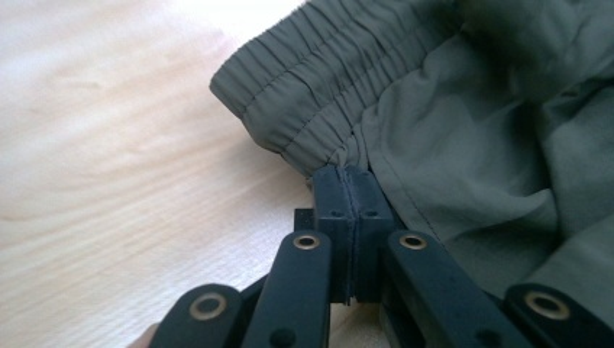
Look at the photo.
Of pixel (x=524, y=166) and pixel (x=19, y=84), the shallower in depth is pixel (x=524, y=166).
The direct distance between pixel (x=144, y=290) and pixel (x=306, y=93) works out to 93 mm.
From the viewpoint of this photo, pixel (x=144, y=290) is 115 mm away.
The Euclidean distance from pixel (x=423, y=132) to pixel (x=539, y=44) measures 64 mm.
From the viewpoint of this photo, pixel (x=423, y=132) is 129 mm away.
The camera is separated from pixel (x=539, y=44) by 132 mm.
